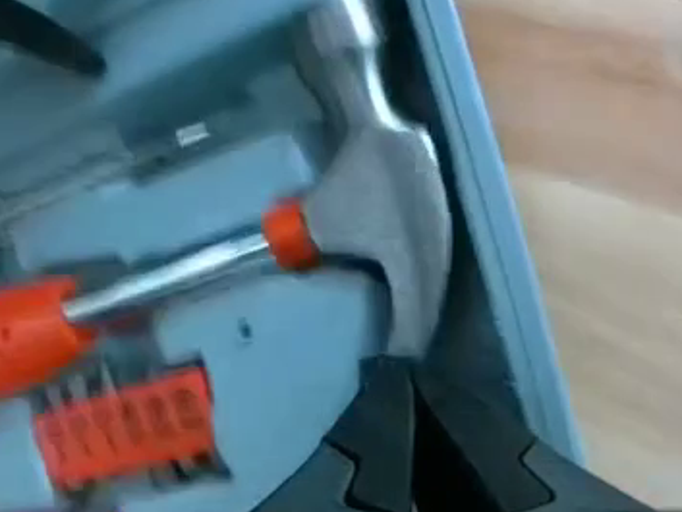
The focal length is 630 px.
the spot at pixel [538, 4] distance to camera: 0.123 m
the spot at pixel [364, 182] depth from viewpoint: 0.117 m
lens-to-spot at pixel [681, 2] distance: 0.113 m
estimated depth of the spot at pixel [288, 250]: 0.123 m
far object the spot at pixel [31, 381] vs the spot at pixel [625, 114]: the spot at pixel [31, 381]
